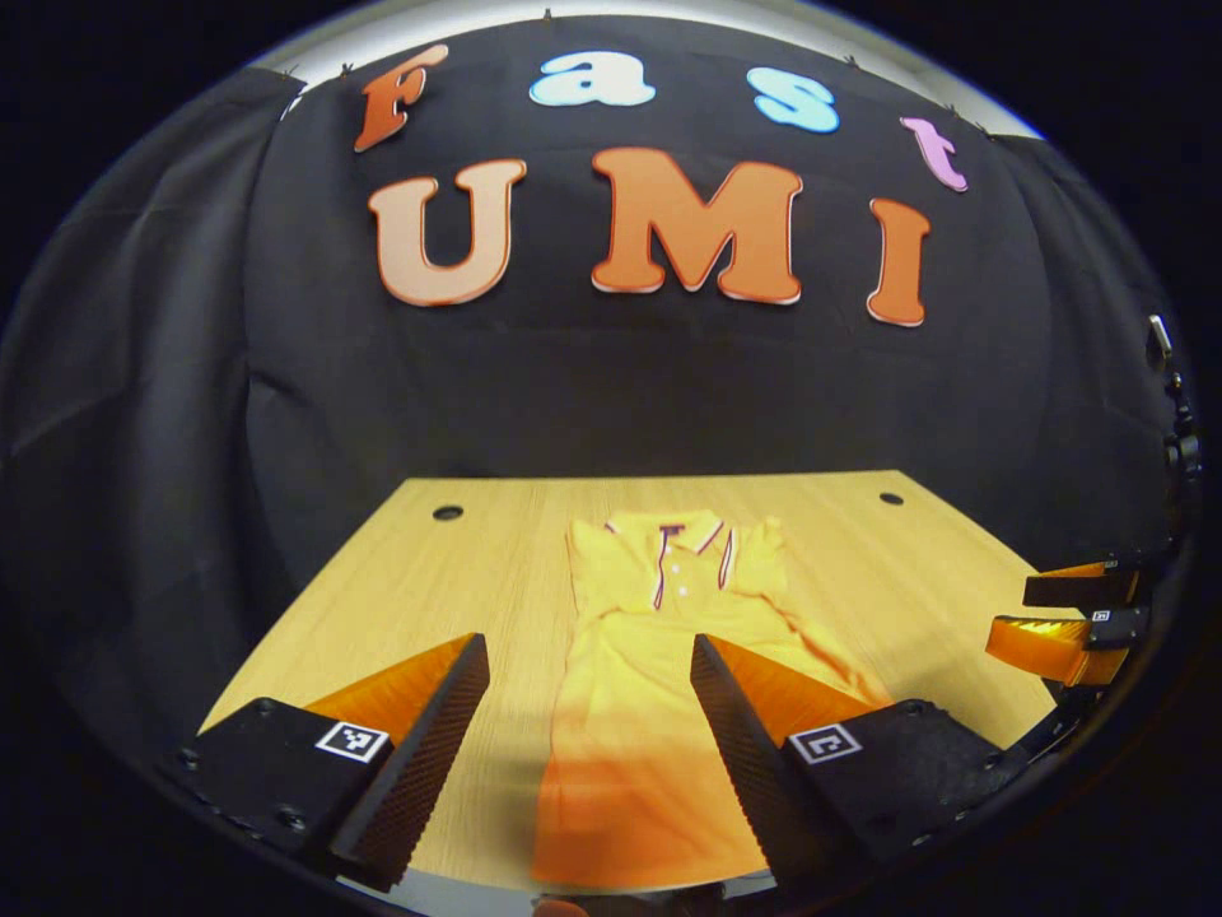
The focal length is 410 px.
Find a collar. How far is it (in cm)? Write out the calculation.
Location: (700, 524)
Edge pixels: (614, 531), (723, 531)
Size in the image = 723 - 614 = 109 px
Real size ≈ 16.2 cm
Distance = focal length * real size / size in the image = 410 * 16.2 / 109 = 60.9 cm
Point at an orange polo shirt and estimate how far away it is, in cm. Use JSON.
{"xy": [677, 575], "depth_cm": 48.4}
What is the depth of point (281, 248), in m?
0.53
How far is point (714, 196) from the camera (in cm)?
52.8
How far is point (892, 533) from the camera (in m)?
0.50
